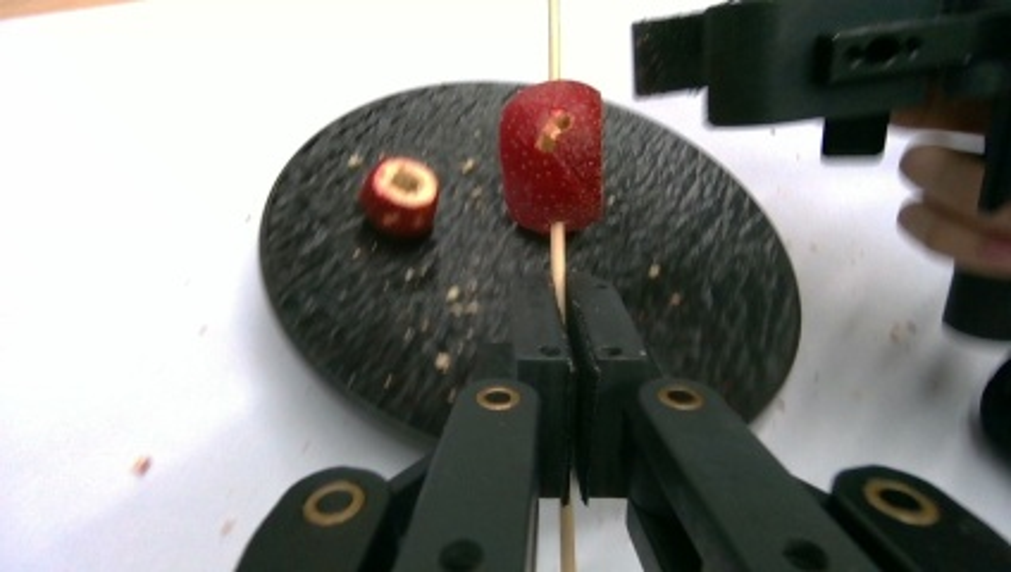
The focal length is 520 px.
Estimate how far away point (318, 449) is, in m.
0.16
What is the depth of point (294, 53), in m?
0.30
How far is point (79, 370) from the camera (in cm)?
16.3
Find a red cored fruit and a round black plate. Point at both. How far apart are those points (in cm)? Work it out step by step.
Red cored fruit: at (399, 196), depth ≈ 19.2 cm
Round black plate: at (387, 306), depth ≈ 18.0 cm
Offset in the image plane ≈ 4.0 cm
Depth offset = 19.2 - 18.0 = 1.2 cm
Total distance = √(offset in the image plane² + depth offset²) = √(4.0² + 1.2²) = 4.2 cm
